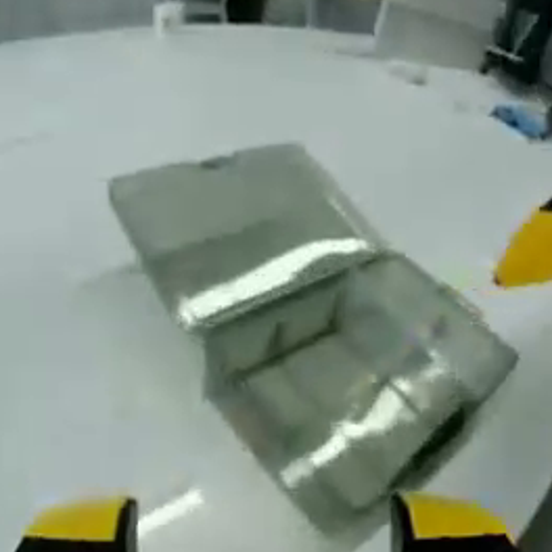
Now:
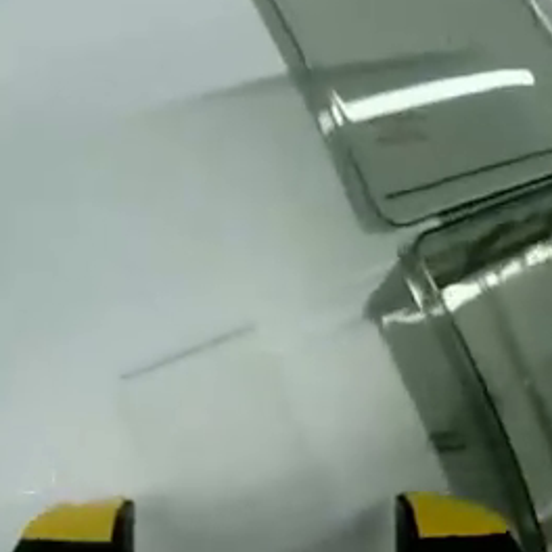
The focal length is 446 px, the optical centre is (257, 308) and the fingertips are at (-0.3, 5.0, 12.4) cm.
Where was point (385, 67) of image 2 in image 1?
[205, 246]
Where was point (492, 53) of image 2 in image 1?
[275, 219]
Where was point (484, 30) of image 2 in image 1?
[273, 202]
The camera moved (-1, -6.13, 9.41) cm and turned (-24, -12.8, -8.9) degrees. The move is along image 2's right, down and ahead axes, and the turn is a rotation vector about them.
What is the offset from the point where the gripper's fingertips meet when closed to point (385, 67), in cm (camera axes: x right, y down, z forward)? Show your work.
Match in image 1: (205, 246)
Lens distortion: too large to triangulate
Depth ≈ 13.6 cm
Right of the camera ≈ 4.5 cm
Down from the camera ≈ -8.5 cm
From the fingertips = (right, down, depth) − fingertips = (4.5, -8.5, 13.6) − (-0.3, 5.0, 12.4) = (4.8, -13.5, 1.2) cm
Between the fingers? no
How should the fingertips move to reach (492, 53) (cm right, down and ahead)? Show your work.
Match in image 1: (275, 219)
Lens distortion: too large to triangulate
Depth ≈ 14.7 cm
Right of the camera ≈ 10.0 cm
Down from the camera ≈ -10.8 cm
From the fingertips = (right, down, depth) − fingertips = (10.0, -10.8, 14.7) − (-0.3, 5.0, 12.4) = (10.3, -15.8, 2.3) cm
Between the fingers? no
